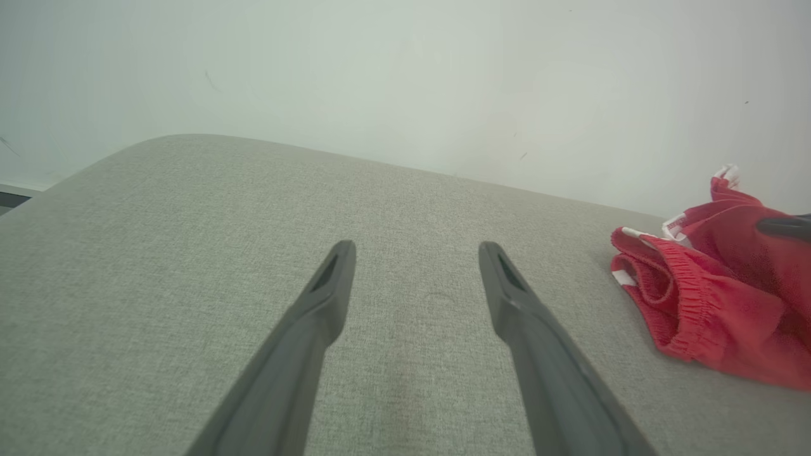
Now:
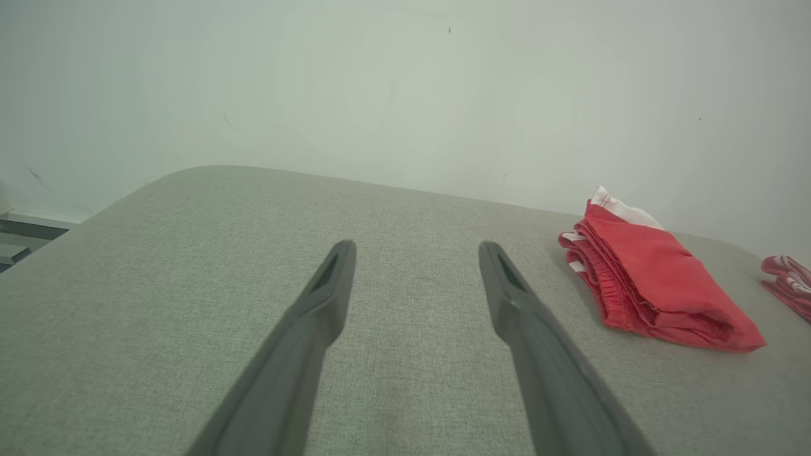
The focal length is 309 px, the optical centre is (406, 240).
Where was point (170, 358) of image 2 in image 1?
[93, 413]
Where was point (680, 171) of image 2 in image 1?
[717, 160]
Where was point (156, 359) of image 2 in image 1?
[74, 415]
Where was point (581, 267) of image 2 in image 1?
[628, 279]
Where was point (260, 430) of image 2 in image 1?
on the gripper
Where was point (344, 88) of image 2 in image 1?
[344, 45]
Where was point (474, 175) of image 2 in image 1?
[489, 154]
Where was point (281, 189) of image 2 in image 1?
[264, 167]
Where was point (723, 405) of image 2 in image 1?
out of view
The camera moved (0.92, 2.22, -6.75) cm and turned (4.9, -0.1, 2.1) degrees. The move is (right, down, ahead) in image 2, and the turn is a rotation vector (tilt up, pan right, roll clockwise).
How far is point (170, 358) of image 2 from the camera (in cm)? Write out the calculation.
In image 1: (93, 413)
Lens distortion: too large to triangulate
Depth by eye ≈ 19.7 cm
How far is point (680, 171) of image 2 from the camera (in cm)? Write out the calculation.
In image 1: (717, 160)
Lens distortion: too large to triangulate
Depth by eye ≈ 69.9 cm
